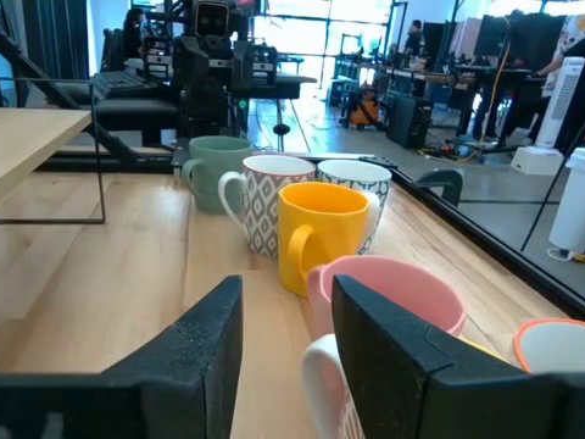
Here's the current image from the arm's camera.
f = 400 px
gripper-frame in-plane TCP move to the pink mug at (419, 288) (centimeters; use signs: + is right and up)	+10.2, -8.5
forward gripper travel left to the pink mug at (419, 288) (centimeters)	14.5
